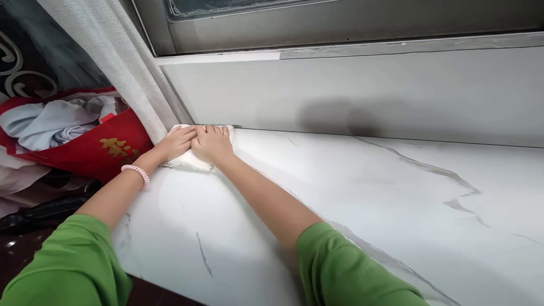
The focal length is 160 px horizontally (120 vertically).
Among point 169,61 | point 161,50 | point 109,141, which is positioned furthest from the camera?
point 161,50

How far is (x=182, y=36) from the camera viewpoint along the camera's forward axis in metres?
0.323

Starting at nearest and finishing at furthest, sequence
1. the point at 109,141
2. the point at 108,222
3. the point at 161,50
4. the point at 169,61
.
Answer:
the point at 108,222 < the point at 109,141 < the point at 169,61 < the point at 161,50

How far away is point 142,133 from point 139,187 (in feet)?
0.569

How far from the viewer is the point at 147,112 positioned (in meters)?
0.285

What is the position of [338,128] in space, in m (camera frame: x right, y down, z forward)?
(0.142, -0.078, 0.475)

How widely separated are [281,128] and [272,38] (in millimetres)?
260

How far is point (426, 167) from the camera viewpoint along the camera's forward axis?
16.99 inches

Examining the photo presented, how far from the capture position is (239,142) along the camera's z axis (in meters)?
0.390

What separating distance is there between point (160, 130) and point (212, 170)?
20.3cm

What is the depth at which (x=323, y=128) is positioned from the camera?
0.473m

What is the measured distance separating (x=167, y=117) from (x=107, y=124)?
15.6 cm

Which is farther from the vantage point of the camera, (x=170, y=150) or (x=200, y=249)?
(x=170, y=150)

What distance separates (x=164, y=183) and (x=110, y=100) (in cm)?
29.9

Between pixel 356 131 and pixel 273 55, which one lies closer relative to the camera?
pixel 273 55

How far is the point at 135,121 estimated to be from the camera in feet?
0.879

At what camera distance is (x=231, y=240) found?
24.3 centimetres

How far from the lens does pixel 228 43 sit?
356 millimetres

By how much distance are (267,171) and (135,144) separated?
0.996 feet

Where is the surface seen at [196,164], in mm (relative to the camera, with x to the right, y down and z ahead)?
(-142, 31, 299)

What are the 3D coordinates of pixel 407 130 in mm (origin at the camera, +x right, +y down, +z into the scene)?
(256, -63, 476)

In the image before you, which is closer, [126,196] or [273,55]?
[126,196]

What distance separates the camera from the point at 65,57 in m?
0.202
